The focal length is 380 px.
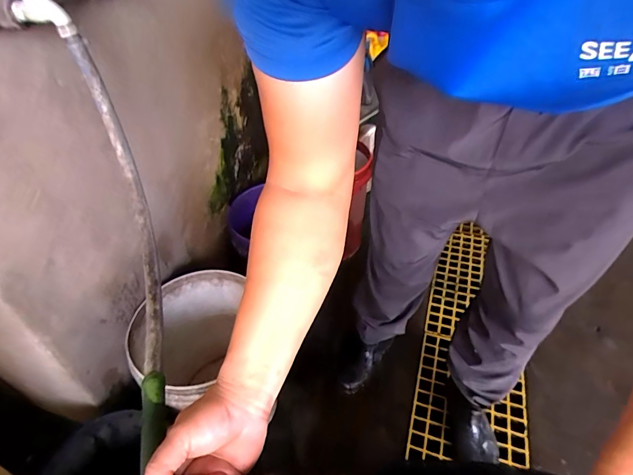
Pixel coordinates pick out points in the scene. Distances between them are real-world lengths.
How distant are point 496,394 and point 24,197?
972mm

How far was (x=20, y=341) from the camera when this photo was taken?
2.011 feet

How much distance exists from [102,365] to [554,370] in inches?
44.22

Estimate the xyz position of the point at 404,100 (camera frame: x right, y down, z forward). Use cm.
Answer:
(11.6, -18.1, 51.2)

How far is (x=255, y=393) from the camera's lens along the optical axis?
352 mm

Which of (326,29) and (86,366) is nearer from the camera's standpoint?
(326,29)

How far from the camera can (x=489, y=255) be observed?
2.122 feet

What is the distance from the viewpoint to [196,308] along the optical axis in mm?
948

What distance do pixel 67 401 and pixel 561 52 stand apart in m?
1.02

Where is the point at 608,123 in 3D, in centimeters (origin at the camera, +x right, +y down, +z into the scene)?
(33.1, -12.9, 44.6)

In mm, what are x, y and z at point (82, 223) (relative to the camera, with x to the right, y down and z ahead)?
(-429, -24, 669)

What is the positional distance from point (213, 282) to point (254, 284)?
57.1 cm

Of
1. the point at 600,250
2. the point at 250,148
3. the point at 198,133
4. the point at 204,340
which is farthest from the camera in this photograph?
the point at 250,148

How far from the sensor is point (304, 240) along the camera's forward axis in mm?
385

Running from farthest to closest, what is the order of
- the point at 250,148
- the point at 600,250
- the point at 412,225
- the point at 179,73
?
the point at 250,148, the point at 179,73, the point at 412,225, the point at 600,250

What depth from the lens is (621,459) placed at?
29.9cm

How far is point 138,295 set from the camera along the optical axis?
83.5 centimetres

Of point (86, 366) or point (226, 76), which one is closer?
point (86, 366)

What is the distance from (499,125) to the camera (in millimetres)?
476

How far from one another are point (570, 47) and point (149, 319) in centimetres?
46.7

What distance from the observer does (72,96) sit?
2.017ft

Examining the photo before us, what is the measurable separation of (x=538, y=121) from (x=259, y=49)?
1.151ft

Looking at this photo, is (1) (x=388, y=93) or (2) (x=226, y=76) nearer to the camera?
(1) (x=388, y=93)
